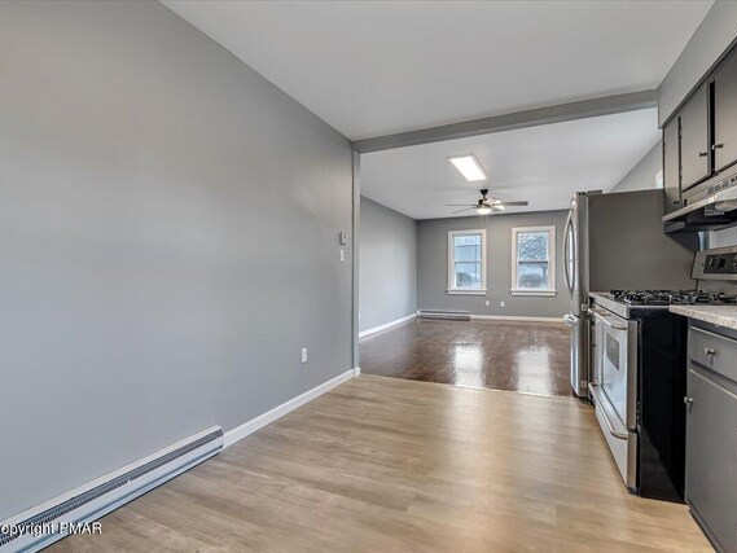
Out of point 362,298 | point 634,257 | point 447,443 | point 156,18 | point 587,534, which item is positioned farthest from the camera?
point 362,298

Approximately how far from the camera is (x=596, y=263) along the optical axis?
127 inches

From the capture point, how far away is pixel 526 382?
3.83m

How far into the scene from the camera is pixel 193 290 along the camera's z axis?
2.13 metres

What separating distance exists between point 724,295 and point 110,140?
10.6 feet

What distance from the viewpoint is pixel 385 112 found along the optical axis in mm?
3296

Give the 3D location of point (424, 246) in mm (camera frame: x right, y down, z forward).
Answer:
(1374, -746, 9617)

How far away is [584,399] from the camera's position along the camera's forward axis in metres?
3.34

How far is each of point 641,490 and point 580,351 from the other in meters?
1.56

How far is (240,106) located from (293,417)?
7.36 ft

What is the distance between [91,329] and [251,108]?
174 centimetres

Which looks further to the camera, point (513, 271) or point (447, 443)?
point (513, 271)

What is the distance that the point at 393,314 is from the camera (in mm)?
8159

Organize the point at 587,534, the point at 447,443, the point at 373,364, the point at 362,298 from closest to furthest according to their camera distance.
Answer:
the point at 587,534 → the point at 447,443 → the point at 373,364 → the point at 362,298

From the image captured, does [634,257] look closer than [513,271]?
Yes

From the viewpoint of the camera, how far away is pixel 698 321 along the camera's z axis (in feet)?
5.42

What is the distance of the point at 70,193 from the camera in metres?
1.55

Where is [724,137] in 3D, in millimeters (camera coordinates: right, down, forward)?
(1761, -687, 1973)

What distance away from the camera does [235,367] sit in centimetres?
244

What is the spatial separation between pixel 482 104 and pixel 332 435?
2.82m

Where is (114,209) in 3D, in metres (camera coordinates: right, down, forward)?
(-1.19, -0.31, 1.72)

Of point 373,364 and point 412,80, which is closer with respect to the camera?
point 412,80

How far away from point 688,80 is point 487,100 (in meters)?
1.23
